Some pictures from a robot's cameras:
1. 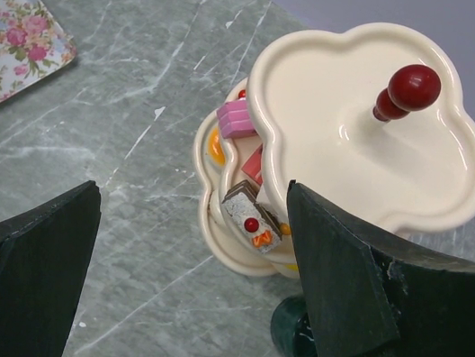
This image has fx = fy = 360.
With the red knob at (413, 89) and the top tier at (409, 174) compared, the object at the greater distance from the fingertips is the top tier.
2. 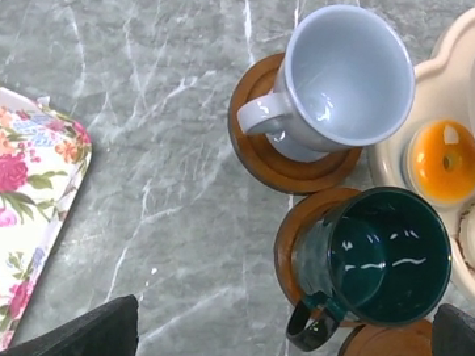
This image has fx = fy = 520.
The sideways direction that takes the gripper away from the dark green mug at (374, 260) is left.
